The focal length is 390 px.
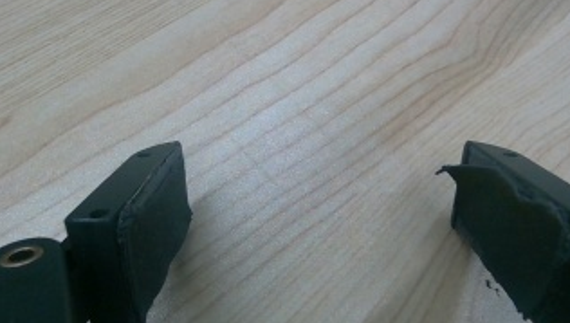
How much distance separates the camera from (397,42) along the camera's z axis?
13.7cm

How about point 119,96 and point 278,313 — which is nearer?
point 278,313

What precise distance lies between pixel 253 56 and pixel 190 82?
0.02m

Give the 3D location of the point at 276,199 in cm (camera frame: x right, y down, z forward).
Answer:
(-0.2, 1.1, 11.2)

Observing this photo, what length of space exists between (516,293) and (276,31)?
108 mm

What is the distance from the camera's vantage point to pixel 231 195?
0.371ft

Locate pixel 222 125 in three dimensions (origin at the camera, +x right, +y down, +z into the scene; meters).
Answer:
(-0.019, -0.011, 0.123)

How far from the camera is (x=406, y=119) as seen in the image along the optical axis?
0.12 metres

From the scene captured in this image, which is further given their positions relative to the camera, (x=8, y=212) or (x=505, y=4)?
(x=505, y=4)

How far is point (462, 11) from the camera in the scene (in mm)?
143

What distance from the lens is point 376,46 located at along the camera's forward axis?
0.448ft

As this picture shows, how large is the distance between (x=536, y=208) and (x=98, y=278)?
0.08m

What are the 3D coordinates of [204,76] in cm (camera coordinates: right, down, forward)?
(-2.6, -2.8, 13.2)

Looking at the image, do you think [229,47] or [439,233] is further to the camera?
[229,47]

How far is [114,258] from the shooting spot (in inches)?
2.57

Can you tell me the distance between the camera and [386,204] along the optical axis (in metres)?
0.11

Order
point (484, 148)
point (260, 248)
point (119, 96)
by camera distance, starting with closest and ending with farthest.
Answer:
point (484, 148) → point (260, 248) → point (119, 96)

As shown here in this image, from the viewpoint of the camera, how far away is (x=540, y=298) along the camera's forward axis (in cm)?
6.7

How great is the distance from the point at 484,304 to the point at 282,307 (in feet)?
0.17

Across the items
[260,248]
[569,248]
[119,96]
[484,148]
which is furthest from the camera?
[119,96]

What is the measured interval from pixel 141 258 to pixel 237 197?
0.04 meters

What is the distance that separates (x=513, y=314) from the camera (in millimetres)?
98
